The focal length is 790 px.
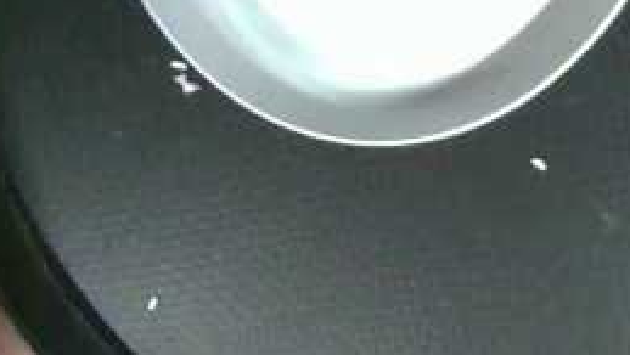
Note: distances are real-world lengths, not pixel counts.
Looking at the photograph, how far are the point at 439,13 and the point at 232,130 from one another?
93 mm

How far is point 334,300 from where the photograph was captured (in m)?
0.300

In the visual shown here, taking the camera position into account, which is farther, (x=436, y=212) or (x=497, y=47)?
(x=436, y=212)

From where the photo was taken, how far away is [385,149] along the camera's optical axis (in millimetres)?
273

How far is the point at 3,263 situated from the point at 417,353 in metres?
0.187

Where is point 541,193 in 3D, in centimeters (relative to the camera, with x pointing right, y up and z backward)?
(7.3, -0.5, -24.9)

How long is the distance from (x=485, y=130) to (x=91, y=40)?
16.0 centimetres

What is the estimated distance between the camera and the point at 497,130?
250mm

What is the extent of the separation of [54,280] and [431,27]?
211 millimetres

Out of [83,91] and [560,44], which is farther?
[83,91]

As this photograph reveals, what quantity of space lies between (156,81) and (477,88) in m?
0.128

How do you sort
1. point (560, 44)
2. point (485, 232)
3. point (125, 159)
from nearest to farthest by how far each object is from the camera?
point (560, 44), point (485, 232), point (125, 159)

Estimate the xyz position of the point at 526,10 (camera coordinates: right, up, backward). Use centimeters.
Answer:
(6.4, 5.1, -23.5)

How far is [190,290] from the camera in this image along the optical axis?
33.3cm

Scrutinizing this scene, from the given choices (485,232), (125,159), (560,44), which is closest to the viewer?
(560,44)

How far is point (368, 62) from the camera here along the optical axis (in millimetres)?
265

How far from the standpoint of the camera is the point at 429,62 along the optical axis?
254 millimetres

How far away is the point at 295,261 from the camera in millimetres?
304

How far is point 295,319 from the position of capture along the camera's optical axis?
311mm

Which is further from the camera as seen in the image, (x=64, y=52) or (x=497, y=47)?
(x=64, y=52)

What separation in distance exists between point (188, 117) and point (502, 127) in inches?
4.82

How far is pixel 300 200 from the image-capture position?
0.969 feet

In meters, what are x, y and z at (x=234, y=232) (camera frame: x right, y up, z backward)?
(-0.030, -0.021, -0.314)
